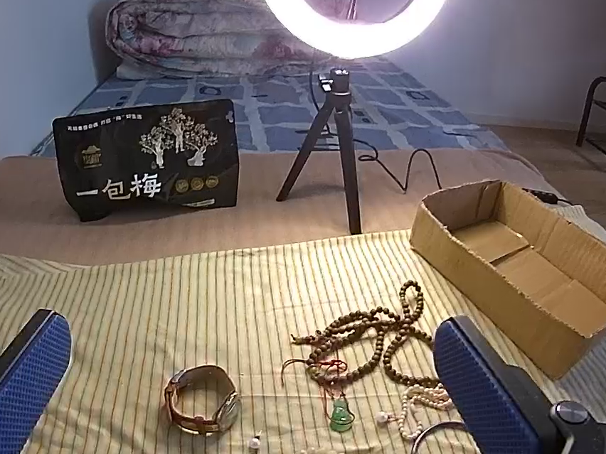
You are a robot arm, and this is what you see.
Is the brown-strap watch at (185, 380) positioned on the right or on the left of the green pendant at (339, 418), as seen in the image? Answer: left
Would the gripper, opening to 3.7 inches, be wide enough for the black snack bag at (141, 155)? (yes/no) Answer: no
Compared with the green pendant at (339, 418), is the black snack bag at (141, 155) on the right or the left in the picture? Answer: left
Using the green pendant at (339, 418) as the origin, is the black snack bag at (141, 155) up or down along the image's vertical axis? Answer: up
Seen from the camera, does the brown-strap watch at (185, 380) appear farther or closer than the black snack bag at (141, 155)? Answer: closer
